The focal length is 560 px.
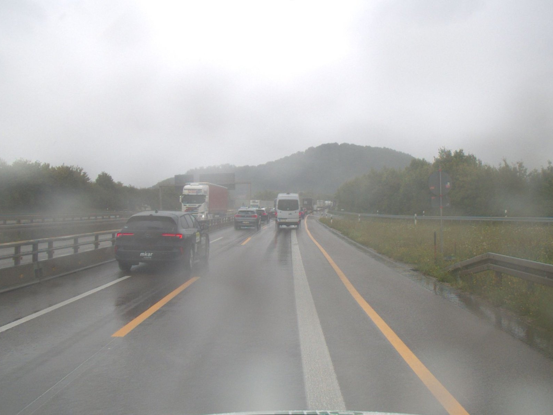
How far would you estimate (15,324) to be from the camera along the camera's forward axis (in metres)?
7.53

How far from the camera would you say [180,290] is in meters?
10.7

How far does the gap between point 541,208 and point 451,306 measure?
4385cm

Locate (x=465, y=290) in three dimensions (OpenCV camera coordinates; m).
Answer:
(3.80, 1.59, 11.16)

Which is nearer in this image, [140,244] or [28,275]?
[28,275]

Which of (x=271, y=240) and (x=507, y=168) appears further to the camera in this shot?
(x=507, y=168)

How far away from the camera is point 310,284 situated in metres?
11.7

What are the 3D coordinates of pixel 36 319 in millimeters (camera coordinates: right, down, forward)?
(-3351, 1480, 7868)

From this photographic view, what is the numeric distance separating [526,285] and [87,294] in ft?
24.9

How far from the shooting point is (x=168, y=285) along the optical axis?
41.6 ft

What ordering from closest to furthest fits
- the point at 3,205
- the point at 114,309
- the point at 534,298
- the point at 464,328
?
the point at 464,328 → the point at 534,298 → the point at 114,309 → the point at 3,205

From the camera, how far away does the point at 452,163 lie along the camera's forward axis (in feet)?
214

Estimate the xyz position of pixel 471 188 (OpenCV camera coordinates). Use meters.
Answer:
(21.27, -1.91, 60.47)

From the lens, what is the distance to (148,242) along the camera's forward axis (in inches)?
502

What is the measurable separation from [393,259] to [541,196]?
1401 inches

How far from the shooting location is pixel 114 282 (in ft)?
39.9

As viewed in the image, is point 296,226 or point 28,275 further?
point 296,226

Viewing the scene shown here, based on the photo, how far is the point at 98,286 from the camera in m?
12.4

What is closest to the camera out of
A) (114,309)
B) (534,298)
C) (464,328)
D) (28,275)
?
(464,328)

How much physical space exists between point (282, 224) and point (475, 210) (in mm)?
26630

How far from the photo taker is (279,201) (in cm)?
4180

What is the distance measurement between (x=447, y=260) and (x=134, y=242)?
25.9 ft

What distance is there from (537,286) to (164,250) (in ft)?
25.5
